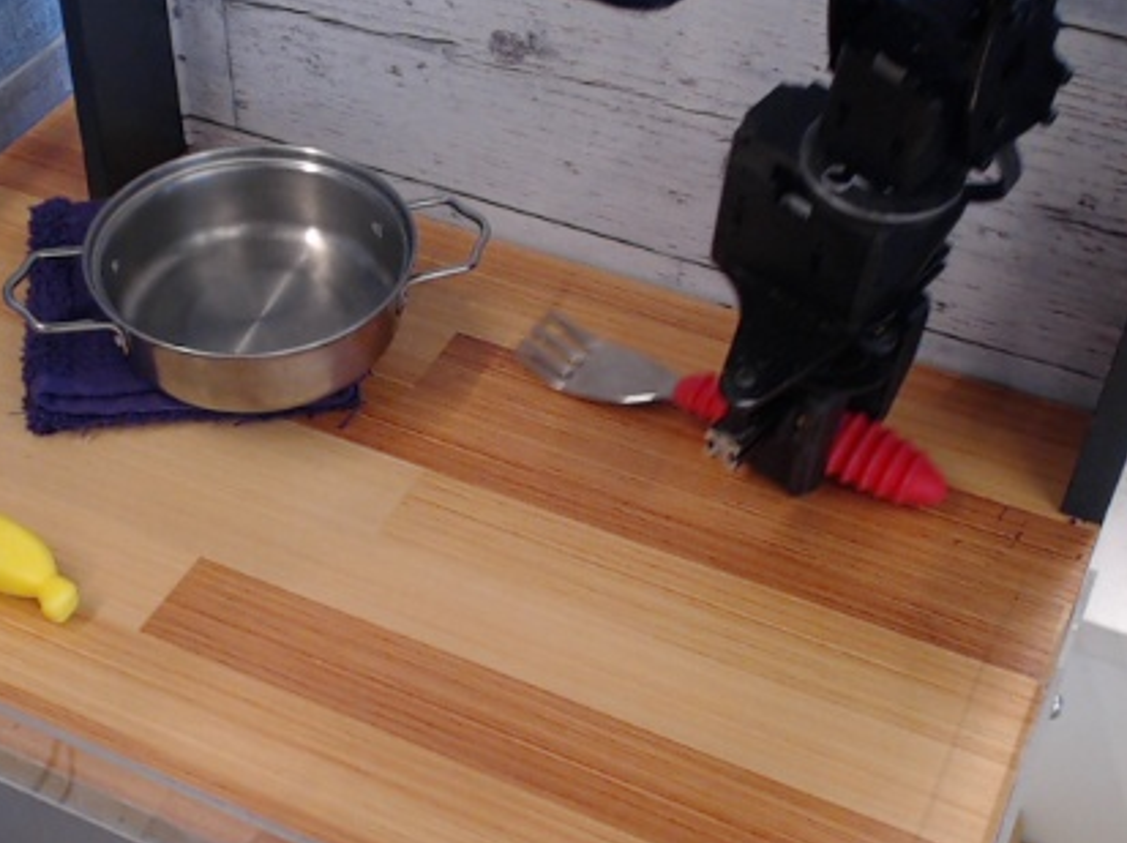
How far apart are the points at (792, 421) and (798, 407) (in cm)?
0.6
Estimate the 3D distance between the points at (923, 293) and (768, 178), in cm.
7.1
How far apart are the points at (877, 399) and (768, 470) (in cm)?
3.9
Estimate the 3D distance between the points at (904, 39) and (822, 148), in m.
0.03
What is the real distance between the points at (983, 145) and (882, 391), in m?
0.11
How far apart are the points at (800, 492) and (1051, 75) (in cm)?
13.6
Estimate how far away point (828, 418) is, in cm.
43.9
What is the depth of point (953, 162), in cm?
39.4
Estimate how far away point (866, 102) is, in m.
0.38
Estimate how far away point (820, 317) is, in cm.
43.1
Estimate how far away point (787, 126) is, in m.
0.41
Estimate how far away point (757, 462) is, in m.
0.48
